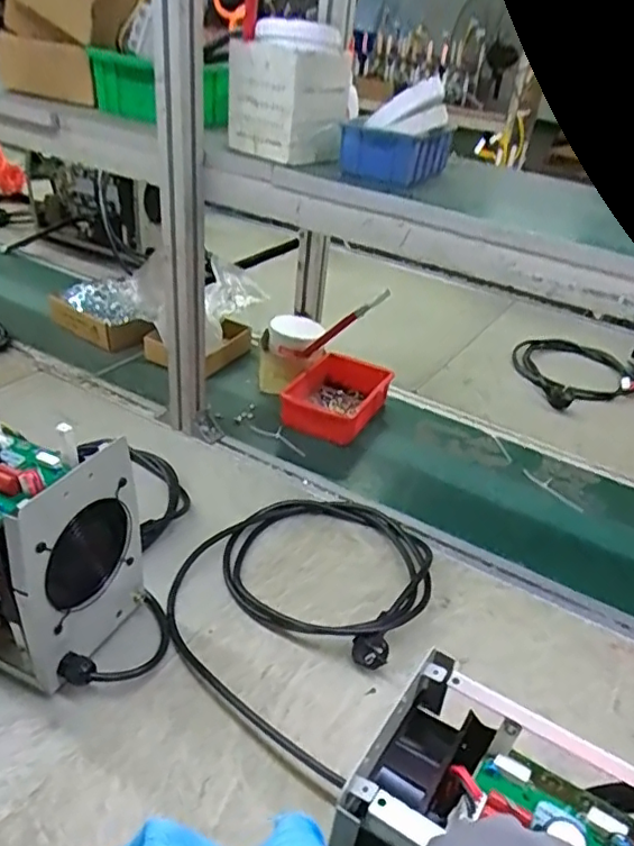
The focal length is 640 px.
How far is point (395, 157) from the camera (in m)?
0.72
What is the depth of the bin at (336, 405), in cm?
109.0
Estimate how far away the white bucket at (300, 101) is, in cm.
74.5
